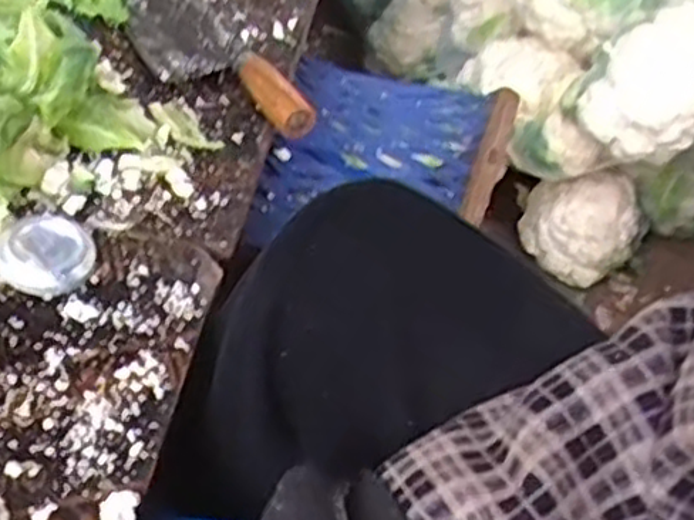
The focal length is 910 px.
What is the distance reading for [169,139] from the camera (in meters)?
0.740

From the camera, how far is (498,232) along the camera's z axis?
1.226 m

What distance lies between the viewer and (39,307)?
0.610 meters

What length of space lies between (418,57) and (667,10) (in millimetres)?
493

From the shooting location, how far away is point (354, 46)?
64.89 inches

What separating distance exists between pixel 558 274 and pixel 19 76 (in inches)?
28.55

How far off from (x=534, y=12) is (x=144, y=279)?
635 millimetres

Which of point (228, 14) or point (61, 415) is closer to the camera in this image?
point (61, 415)

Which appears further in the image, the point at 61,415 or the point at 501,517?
the point at 61,415

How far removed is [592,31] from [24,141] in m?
0.641

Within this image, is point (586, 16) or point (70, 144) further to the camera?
point (586, 16)

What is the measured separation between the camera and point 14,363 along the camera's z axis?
57.4 cm

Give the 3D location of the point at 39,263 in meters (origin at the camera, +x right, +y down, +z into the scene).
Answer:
(-0.208, 0.002, 0.609)

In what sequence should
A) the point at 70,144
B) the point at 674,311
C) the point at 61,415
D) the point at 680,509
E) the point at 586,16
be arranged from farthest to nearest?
the point at 586,16, the point at 70,144, the point at 61,415, the point at 674,311, the point at 680,509

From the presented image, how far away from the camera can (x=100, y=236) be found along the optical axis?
654 millimetres

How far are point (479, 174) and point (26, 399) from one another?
49.9 cm

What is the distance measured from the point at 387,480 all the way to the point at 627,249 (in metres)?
0.824

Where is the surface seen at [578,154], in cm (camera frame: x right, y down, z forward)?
(25.6, -11.7, 101.5)

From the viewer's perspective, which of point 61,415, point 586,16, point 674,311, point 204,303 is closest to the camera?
point 674,311

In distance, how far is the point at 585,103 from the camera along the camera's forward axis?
37.72 inches

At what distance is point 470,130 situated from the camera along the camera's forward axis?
36.68 inches

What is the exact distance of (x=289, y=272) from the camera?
478 mm

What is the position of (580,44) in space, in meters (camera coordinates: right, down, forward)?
(0.263, -0.243, 1.032)
